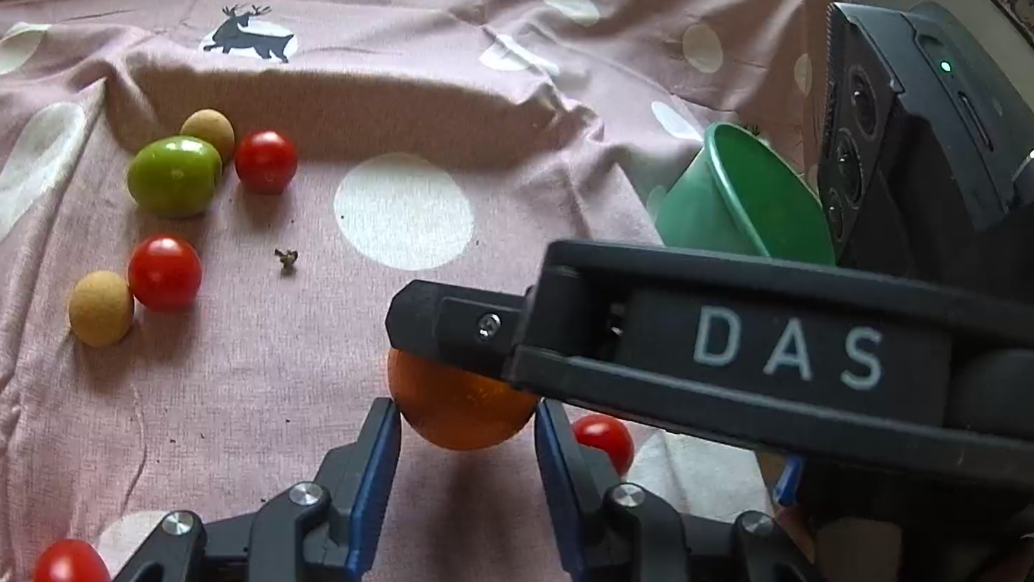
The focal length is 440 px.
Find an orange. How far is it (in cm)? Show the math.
Location: (457, 409)
Endpoints: (389, 389), (520, 429)
Apparent size = √((520 - 389)² + (429 - 389)²) = 137 px
Actual size ≈ 3.6 cm
Depth = focal length × actual size / apparent size = 440 × 3.6 / 137 = 11.6 cm
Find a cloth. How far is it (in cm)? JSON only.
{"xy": [485, 49], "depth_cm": 30.3}
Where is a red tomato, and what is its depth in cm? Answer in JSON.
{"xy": [163, 267], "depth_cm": 12.1}
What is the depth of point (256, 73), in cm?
17.0
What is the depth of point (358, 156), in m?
0.206
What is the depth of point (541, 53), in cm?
33.3
